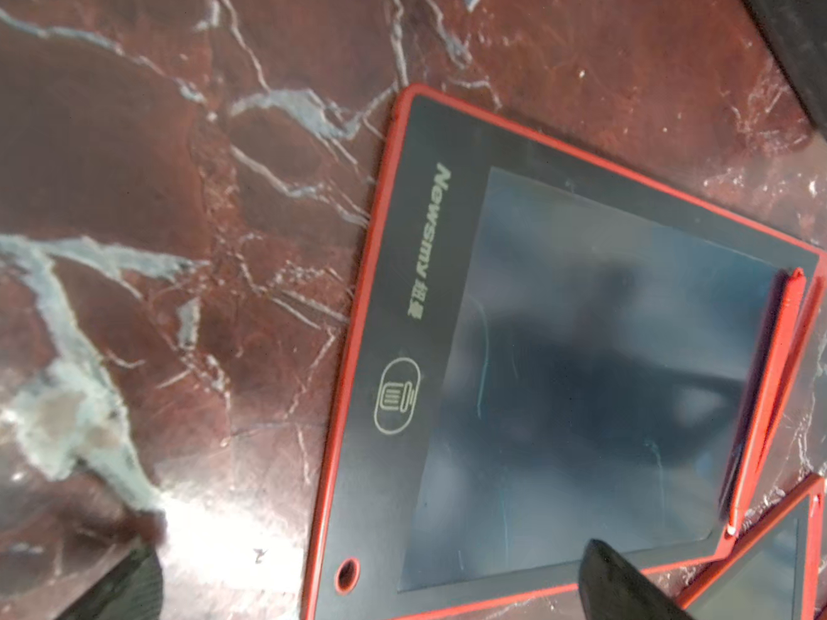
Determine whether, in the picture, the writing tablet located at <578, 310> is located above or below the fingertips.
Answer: above
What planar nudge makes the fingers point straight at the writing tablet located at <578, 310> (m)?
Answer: 0.067 meters to the right, then 0.029 meters up
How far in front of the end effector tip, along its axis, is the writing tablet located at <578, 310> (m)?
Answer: 0.060 meters
